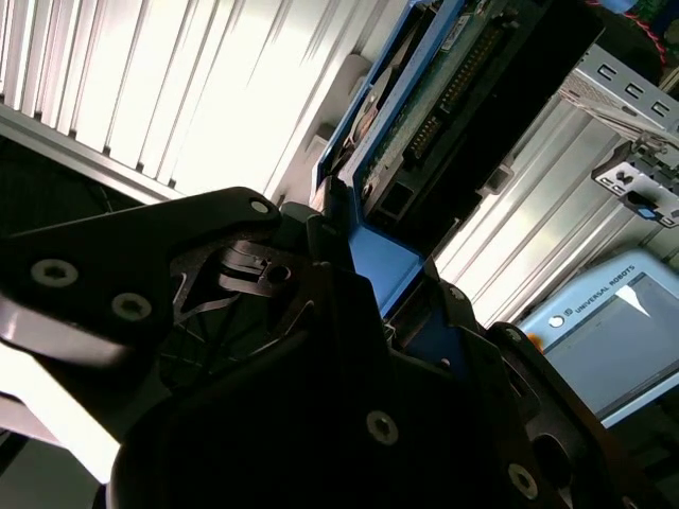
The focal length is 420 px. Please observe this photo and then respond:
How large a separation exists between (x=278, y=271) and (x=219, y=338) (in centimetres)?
144.8

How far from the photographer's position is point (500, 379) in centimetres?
9.2

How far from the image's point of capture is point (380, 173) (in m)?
0.141

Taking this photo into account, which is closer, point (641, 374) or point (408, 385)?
point (408, 385)

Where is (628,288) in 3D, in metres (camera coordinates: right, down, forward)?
(0.340, 0.043, 0.486)

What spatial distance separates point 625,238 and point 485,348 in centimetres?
49.5

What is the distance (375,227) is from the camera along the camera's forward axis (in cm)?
13.1

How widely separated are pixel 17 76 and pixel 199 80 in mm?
199

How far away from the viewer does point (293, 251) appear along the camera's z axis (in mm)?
112

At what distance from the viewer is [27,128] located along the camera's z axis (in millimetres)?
469

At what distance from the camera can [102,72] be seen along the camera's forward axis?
43.7 centimetres

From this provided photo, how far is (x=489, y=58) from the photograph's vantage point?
0.113m

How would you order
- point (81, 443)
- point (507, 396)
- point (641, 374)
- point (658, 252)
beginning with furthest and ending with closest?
1. point (641, 374)
2. point (658, 252)
3. point (507, 396)
4. point (81, 443)

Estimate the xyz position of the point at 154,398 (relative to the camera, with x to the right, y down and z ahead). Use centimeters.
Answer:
(-3.0, 2.4, 6.8)

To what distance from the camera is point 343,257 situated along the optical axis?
0.109 m

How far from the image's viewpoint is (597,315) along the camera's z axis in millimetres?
507

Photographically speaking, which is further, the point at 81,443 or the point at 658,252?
the point at 658,252

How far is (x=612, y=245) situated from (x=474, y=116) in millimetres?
476

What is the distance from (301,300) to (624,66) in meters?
0.265

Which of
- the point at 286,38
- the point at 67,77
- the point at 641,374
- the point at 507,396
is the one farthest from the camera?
the point at 641,374

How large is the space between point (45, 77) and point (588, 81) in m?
0.510

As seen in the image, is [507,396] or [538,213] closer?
[507,396]

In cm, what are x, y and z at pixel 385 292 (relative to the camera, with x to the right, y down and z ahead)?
(1.5, 1.3, 13.6)
